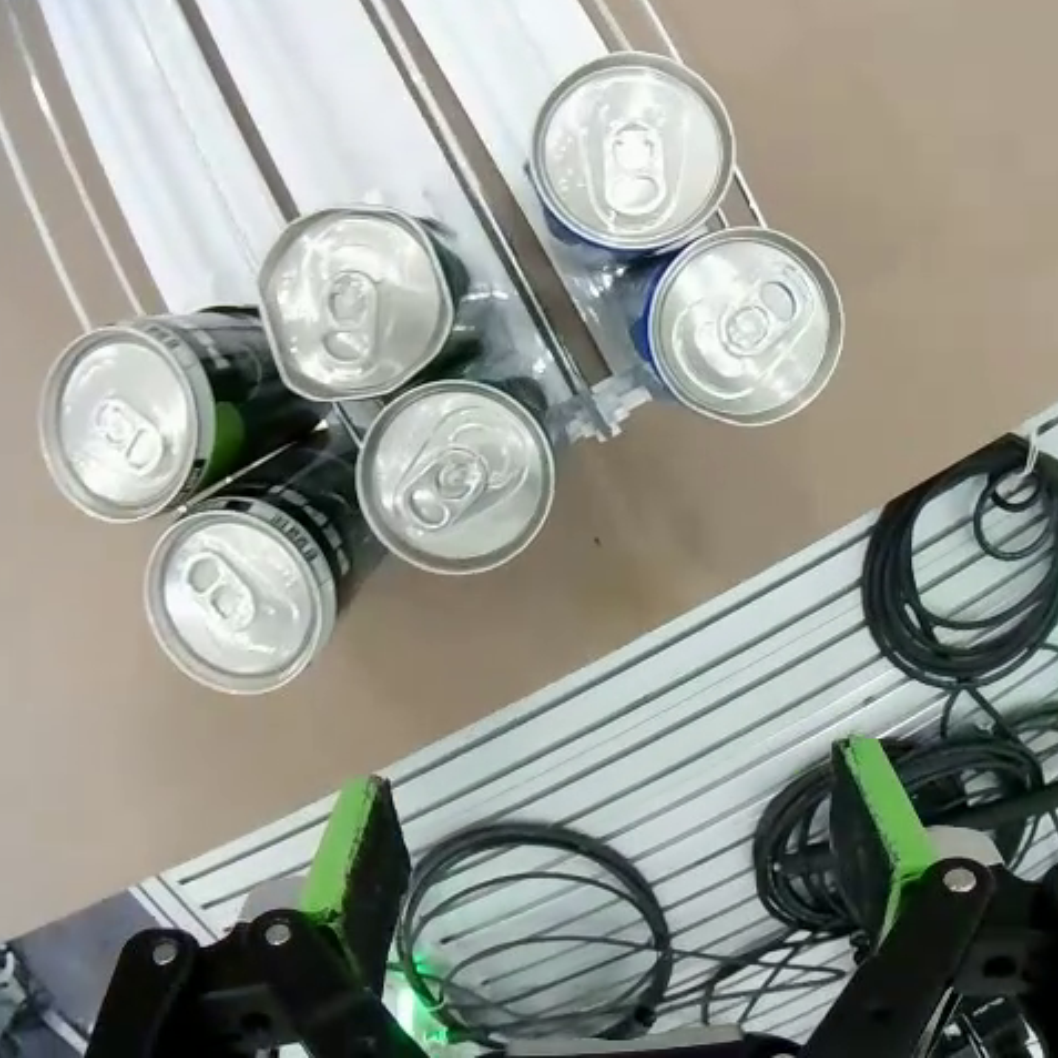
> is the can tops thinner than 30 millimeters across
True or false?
false
